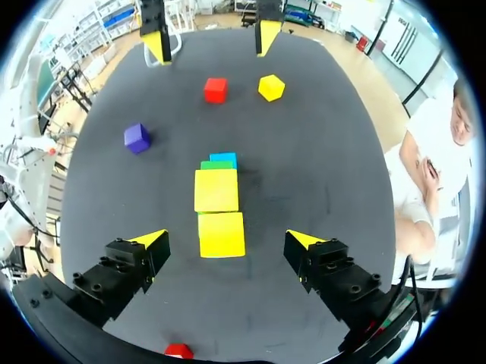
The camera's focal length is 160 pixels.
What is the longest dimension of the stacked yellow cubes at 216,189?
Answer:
It measures roughly 6.1 centimetres.
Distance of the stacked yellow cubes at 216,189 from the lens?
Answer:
11.0 centimetres, roughly.
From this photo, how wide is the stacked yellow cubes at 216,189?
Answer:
2.8 centimetres or so.
